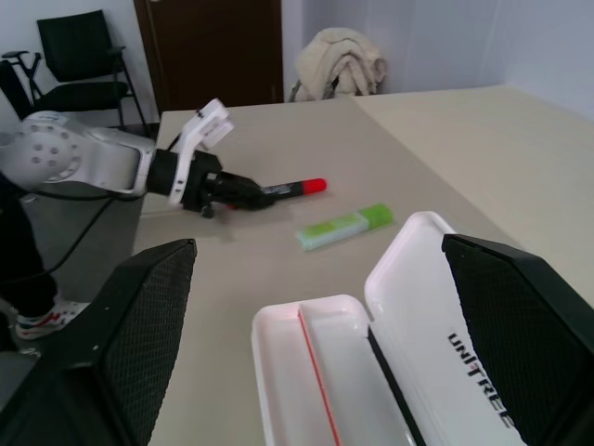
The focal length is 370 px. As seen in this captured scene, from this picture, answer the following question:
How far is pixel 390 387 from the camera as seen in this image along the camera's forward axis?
24.3 centimetres

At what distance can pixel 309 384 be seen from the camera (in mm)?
246

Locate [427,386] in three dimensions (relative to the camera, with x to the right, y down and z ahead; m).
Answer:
(0.082, 0.098, 0.218)

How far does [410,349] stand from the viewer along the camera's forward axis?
23.5cm

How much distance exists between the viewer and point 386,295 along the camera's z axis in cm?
26.2

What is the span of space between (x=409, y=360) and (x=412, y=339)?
13mm

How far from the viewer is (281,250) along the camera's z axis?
1.219 ft

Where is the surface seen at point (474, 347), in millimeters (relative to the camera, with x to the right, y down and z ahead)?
(44, 30, 87)

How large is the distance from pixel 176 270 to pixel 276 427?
181mm

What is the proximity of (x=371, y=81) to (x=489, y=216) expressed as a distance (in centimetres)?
86.8

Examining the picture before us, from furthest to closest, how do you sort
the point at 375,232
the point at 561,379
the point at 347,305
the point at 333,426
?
the point at 375,232 → the point at 347,305 → the point at 333,426 → the point at 561,379

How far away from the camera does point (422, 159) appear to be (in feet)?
1.784

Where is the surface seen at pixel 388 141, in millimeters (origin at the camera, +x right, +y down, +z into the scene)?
(157, -132, 592)

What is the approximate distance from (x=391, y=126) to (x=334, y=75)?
55.3cm

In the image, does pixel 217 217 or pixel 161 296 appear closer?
pixel 161 296

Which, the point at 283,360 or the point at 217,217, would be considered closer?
the point at 283,360

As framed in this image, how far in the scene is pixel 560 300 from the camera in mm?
63

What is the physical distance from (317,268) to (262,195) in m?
0.113

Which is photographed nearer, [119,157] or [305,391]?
[305,391]

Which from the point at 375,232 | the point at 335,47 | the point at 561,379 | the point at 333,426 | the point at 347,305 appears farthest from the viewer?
the point at 335,47

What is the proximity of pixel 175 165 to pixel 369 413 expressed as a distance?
11.20 inches

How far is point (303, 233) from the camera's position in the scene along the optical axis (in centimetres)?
37.2

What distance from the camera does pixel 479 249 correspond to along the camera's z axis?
0.085 metres
